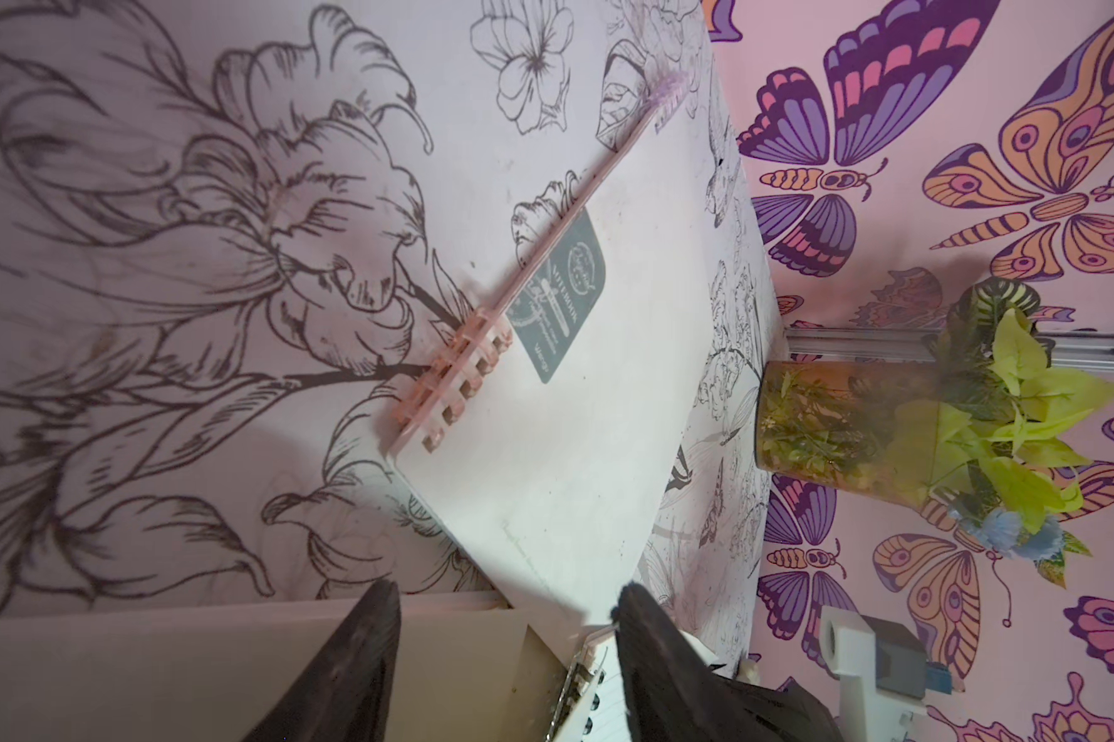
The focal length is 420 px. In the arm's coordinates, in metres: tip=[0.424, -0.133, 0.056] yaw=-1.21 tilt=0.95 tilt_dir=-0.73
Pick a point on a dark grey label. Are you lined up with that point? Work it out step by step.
Dark grey label: at (555, 301)
Going straight down, the gripper lands at: (397, 547)
Gap right in the picture ≈ 0.064 m
Gap up in the picture ≈ 0.069 m
Picture right, in the arm's axes = (cos(yaw), sin(yaw)) = (cos(-1.21), sin(-1.21)) = (0.353, -0.936)
Picture up, in the arm's axes = (-sin(yaw), cos(yaw)) = (0.936, 0.353)
Move = gap right × picture right + gap up × picture up = 0.064 × (0.353, -0.936) + 0.069 × (0.936, 0.353) = (0.087, -0.036) m
New position = tip + move = (0.424, -0.133) + (0.087, -0.036) = (0.511, -0.169) m
Distance to move = √(0.087² + (-0.036)²) = 0.094 m
Lined up (within 0.02 m)? 0.094 ≥ 0.02, so no
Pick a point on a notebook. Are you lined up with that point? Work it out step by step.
Notebook: at (539, 473)
Going straight down, the gripper lands at: (397, 547)
Gap right in the picture ≈ 0.056 m
Gap up in the picture ≈ 0.008 m
Picture right, in the arm's axes = (cos(yaw), sin(yaw)) = (cos(-1.21), sin(-1.21)) = (0.353, -0.936)
Picture up, in the arm's axes = (-sin(yaw), cos(yaw)) = (0.936, 0.353)
Move = gap right × picture right + gap up × picture up = 0.056 × (0.353, -0.936) + 0.008 × (0.936, 0.353) = (0.027, -0.050) m
New position = tip + move = (0.424, -0.133) + (0.027, -0.050) = (0.451, -0.183) m
Distance to move = √(0.027² + (-0.050)²) = 0.057 m
Lined up (within 0.02 m)? 0.057 ≥ 0.02, so no
